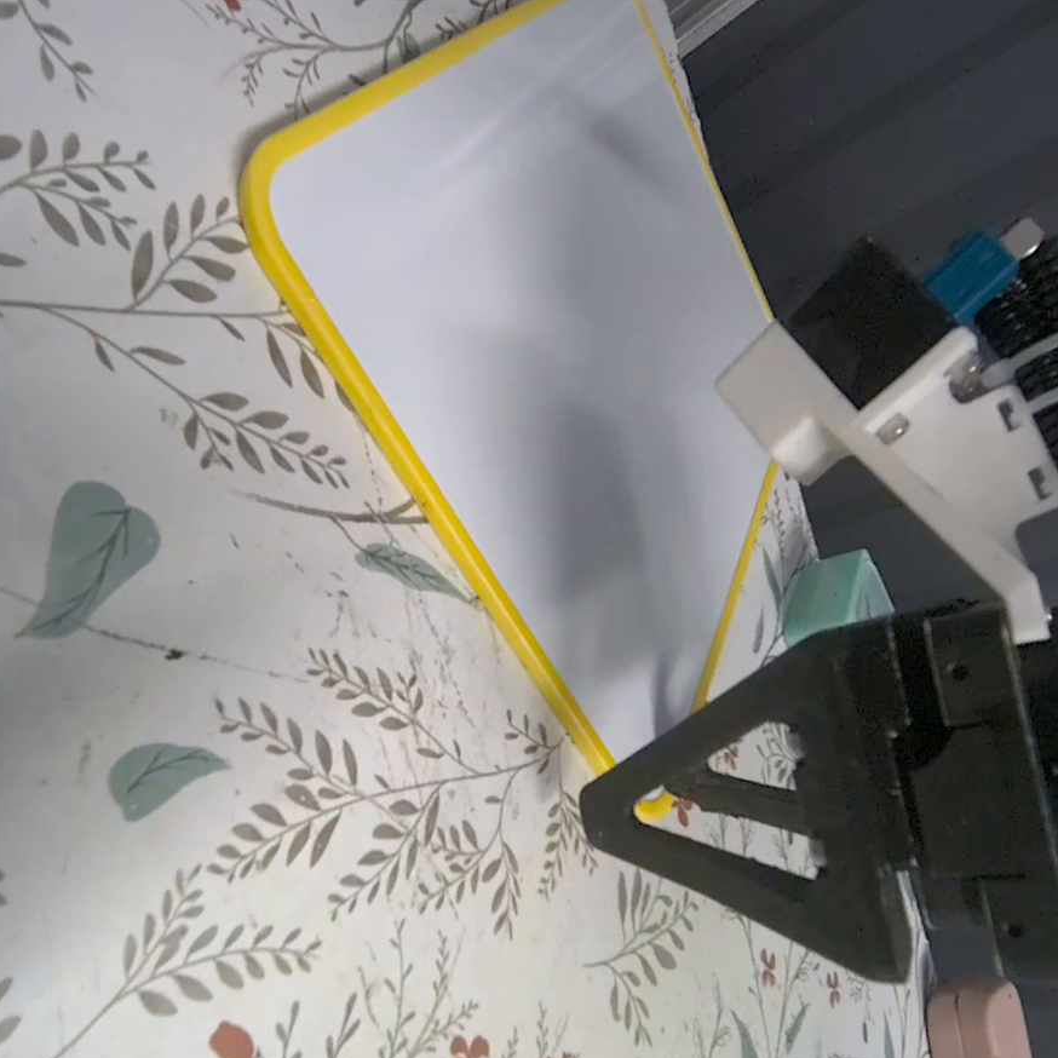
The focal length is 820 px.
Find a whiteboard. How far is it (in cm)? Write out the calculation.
Position in the image: (492, 236)
Opposite edges: (416, 63), (719, 638)
Size in the image = √((719 − 416)² + (638 − 63)²) = 650 px
Physical size ≈ 21.3 cm
Depth = focal length × physical size / size in the image = 820 × 21.3 / 650 = 26.9 cm
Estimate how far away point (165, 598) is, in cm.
15.4
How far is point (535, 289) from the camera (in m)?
0.27
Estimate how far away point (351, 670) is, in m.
0.18
